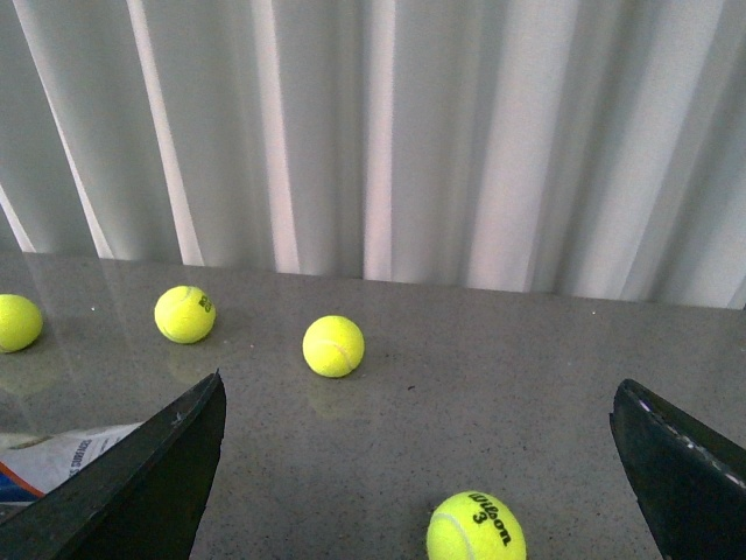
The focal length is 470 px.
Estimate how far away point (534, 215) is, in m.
0.64
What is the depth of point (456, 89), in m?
0.58
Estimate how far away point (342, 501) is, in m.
0.39
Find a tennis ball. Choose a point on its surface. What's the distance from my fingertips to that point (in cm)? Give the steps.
Where the fingertips would meet: at (410, 390), depth ≈ 10.0 cm
Tennis ball: at (472, 525), depth ≈ 30.4 cm
Ahead = object depth − fingertip depth = 30.4 − 10.0 = 20.4 cm
Right of the fingertips ≈ 5.8 cm
Down from the fingertips ≈ 13.6 cm
Straight-line distance = √(ahead² + right² + down²) = √(20.4² + 5.8² + 13.6²) = 25.2 cm
